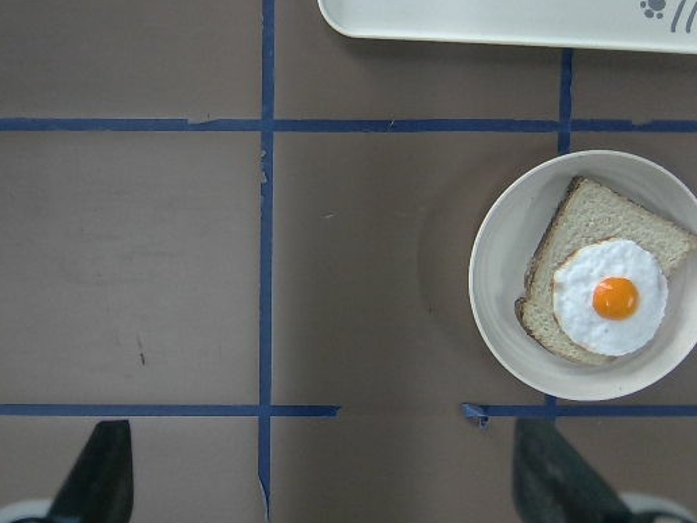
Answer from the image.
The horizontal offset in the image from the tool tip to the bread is 10in to the right.
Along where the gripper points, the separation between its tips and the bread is 13in.
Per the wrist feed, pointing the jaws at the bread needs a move up.
